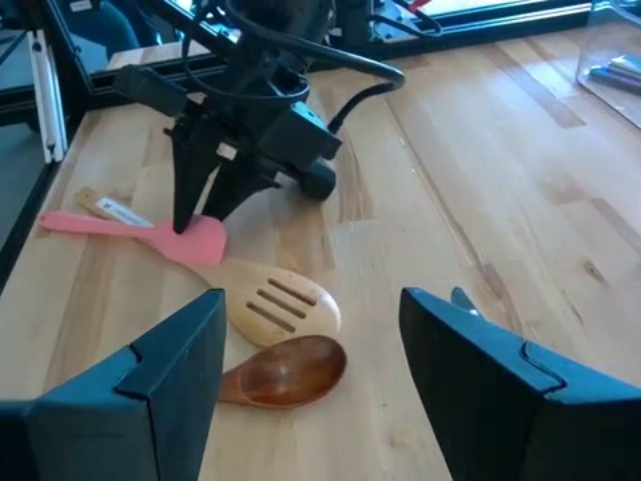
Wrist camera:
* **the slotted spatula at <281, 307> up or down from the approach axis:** down
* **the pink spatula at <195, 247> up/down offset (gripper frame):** down: 0.08 meters
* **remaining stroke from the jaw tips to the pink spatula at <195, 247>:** 0.23 meters
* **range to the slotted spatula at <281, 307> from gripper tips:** 0.19 meters
